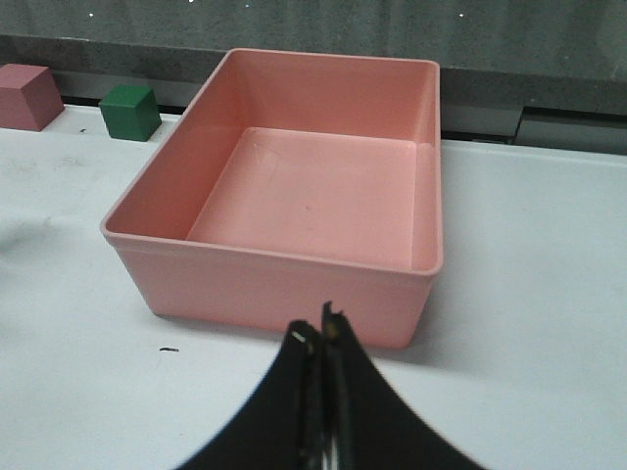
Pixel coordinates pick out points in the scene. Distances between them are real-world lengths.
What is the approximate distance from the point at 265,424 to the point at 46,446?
0.341 metres

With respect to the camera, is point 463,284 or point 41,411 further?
point 463,284

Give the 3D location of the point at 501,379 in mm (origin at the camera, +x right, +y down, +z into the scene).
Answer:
(144, 118, 368)

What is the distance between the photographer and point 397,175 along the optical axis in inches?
21.45

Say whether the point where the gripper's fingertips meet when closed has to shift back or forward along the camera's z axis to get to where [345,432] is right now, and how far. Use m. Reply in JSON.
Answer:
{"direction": "back", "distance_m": 0.046}

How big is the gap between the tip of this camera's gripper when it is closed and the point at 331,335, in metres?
0.016

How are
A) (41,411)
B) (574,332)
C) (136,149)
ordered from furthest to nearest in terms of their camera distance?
1. (136,149)
2. (574,332)
3. (41,411)

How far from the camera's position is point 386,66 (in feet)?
1.760

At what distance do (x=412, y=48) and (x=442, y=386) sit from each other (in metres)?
0.392

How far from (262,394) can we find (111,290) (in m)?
0.394

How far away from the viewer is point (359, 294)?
338 millimetres

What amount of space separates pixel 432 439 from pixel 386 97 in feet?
1.739

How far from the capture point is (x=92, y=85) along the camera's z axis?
0.648m

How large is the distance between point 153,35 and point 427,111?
0.352 metres

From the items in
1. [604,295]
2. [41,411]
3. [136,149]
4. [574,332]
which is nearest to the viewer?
[41,411]

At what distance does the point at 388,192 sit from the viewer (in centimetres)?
52.4

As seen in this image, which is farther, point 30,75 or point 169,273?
point 30,75

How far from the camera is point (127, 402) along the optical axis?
359 millimetres

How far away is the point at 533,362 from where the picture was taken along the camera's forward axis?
1.239 feet

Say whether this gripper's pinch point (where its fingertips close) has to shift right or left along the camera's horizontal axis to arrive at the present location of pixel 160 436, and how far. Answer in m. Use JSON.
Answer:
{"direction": "left", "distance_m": 0.108}

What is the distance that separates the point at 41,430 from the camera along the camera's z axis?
0.345 m

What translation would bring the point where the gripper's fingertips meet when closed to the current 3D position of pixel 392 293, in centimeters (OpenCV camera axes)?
(5.3, 1.6, 21.3)

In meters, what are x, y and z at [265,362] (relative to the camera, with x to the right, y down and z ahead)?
(-0.035, 0.109, 0.380)

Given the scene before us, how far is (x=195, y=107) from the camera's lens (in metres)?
0.471

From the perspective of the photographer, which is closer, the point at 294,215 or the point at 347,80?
the point at 294,215

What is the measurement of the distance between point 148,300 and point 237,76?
0.298 meters

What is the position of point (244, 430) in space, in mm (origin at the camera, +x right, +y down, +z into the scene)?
(-10, 30, 71)
